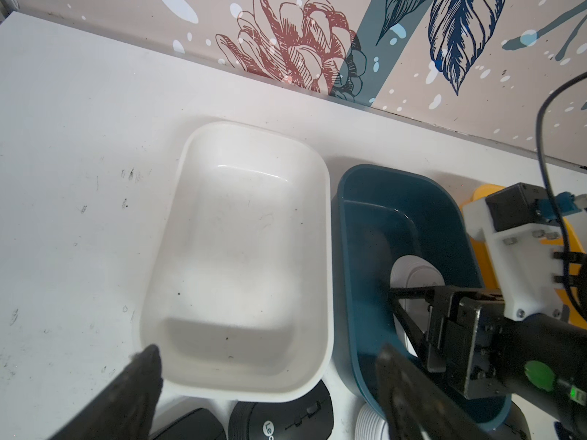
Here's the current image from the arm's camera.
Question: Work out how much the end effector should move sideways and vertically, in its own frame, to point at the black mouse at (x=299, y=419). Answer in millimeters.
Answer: Right 28 millimeters; down 157 millimeters.

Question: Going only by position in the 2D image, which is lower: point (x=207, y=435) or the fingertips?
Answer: Point (x=207, y=435).

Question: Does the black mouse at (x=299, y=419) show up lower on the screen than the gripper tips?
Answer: Yes.

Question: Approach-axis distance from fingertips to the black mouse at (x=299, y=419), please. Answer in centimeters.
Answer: 5.4 centimeters.

